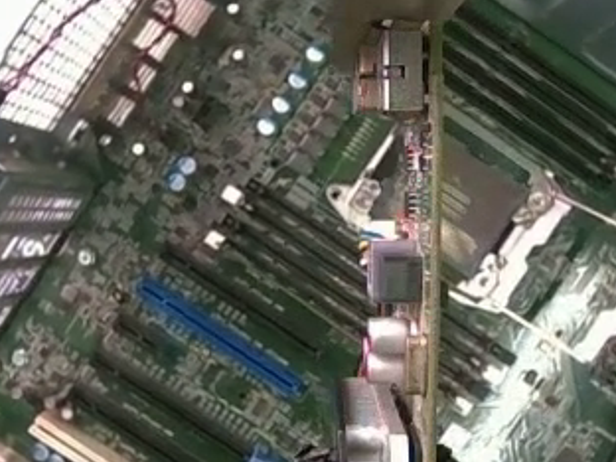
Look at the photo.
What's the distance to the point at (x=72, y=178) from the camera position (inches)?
13.7 inches.

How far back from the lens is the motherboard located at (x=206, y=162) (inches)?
14.8 inches.

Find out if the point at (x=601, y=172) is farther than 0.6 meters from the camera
No.

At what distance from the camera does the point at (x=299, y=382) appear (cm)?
I'd say 37.3 centimeters.

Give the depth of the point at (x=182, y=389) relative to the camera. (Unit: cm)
Roughly 37.7 centimeters from the viewpoint.

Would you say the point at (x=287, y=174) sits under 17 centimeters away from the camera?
No.

